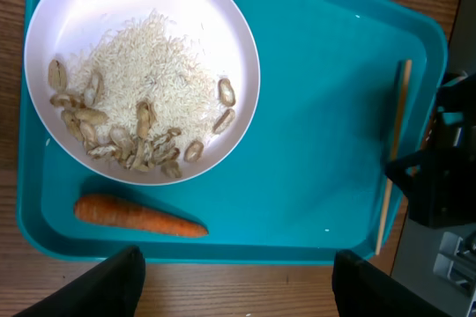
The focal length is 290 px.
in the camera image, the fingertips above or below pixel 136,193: below
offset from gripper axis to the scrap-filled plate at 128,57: 0.092 m to the left, 0.044 m up
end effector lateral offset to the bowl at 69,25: 0.132 m to the left
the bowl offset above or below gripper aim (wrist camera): 0.069 m up
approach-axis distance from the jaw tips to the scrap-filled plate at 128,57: 0.179 m
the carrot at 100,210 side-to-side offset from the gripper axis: 0.119 m to the left
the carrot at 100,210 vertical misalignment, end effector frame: 0.076 m down
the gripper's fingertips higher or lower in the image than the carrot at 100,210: lower
